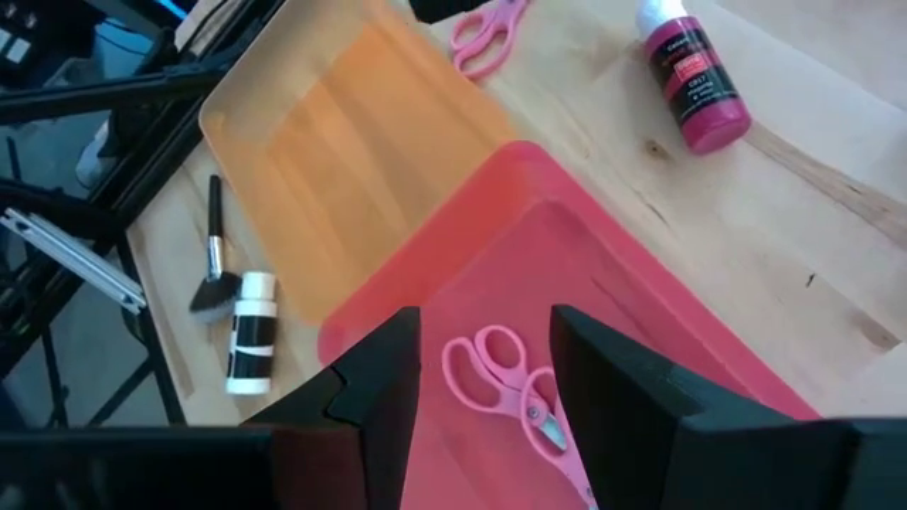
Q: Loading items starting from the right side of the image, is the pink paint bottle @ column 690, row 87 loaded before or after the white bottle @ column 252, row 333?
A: before
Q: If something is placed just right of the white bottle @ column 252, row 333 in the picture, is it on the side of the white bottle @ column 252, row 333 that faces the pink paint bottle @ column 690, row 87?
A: yes
